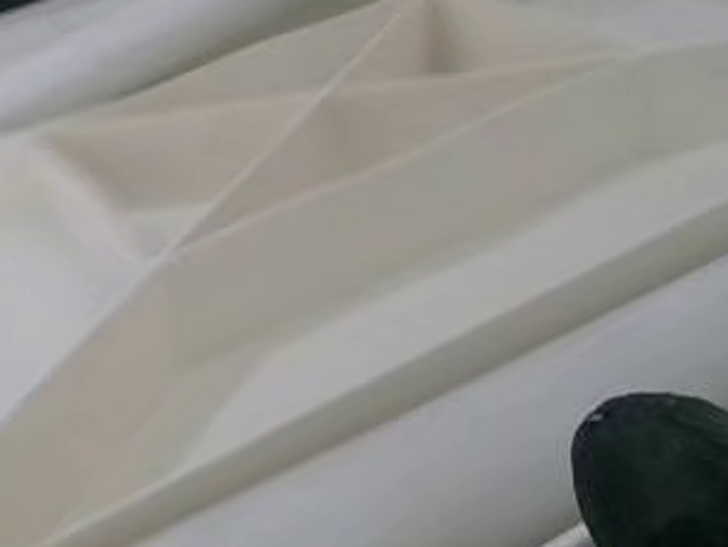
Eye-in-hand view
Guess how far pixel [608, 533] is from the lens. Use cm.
9.7 centimeters
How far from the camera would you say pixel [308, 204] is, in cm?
21.5 centimeters
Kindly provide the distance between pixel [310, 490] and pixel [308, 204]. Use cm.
7.9 centimeters
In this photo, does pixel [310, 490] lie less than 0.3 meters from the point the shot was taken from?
Yes
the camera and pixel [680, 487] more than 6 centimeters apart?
Yes
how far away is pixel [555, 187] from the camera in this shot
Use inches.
9.6 inches
